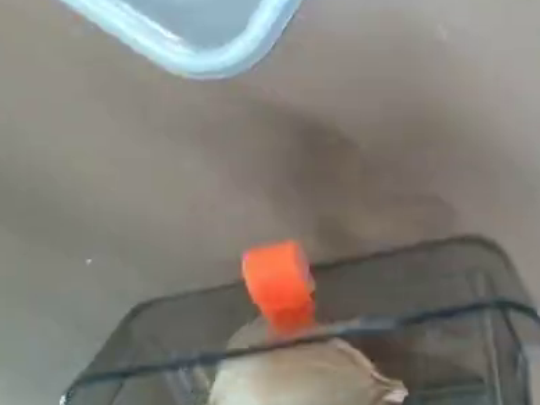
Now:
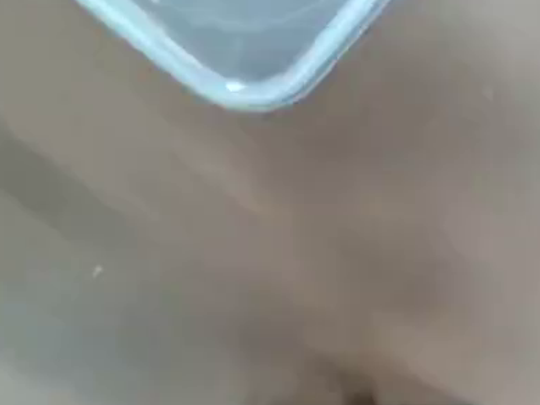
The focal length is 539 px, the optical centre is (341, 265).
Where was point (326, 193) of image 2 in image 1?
[299, 153]
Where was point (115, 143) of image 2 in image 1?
[97, 126]
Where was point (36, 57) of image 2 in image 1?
[19, 51]
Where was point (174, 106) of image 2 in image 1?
[146, 82]
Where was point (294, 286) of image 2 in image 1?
hidden
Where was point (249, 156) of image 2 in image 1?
[221, 123]
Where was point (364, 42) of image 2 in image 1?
out of view
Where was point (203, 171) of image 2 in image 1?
[180, 144]
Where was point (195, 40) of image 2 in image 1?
[157, 15]
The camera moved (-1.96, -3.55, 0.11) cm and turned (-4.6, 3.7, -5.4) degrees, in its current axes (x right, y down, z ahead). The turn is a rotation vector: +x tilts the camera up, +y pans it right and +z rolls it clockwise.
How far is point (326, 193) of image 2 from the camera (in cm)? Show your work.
Same point in image 1: (299, 153)
Lens distortion: small
Without the rotation = (299, 153) rotated by (4.6, -3.7, 5.4) degrees = (276, 101)
Shift in y = 101 − 193 = -92 px
Pixels from centre = 101 − 265 = -164 px
Depth = (focal length × move down − pixels from centre × move ahead) ÷ shift = (539 × (-3.55) − (-164) × 0.11) ÷ (-92) = (-1913.45 − (-18.04)) ÷ (-92) = -1895.41 ÷ (-92) = 20.6 cm
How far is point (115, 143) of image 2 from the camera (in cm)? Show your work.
Same point in image 1: (97, 126)
Lens distortion: small
Without the rotation = (97, 126) rotated by (4.6, -3.7, 5.4) degrees = (64, 48)
Shift in y = 48 − 143 = -95 px
Pixels from centre = 48 − 265 = -217 px
Depth = (focal length × move down − pixels from centre × move ahead) ÷ shift = (539 × (-3.55) − (-217) × 0.11) ÷ (-95) = (-1913.45 − (-23.87)) ÷ (-95) = -1889.58 ÷ (-95) = 19.9 cm
